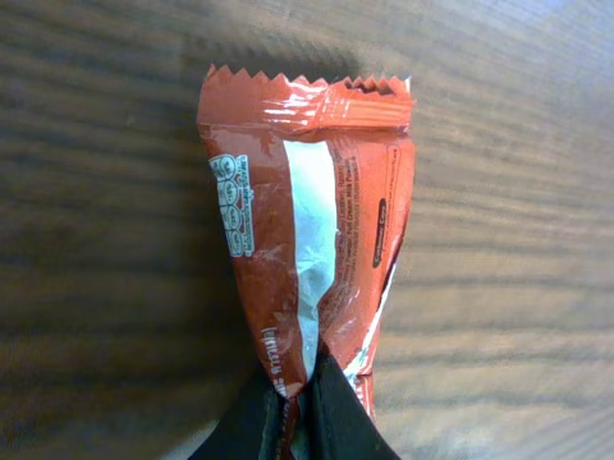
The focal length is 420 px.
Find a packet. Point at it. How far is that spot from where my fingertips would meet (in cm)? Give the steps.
Where the fingertips would meet: at (288, 377), depth ≈ 9.5 cm
Packet: at (310, 147), depth ≈ 8.5 cm
Ahead = object depth - fingertip depth = 8.5 - 9.5 = -1.0 cm
Right of the fingertips ≈ 0.5 cm
Down from the fingertips ≈ -5.1 cm
Total distance = √(ahead² + right² + down²) = √((-1.0)² + 0.5² + (-5.1)²) = 5.2 cm
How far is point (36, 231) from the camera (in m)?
0.077
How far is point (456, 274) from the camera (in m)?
0.139
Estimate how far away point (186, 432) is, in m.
0.092
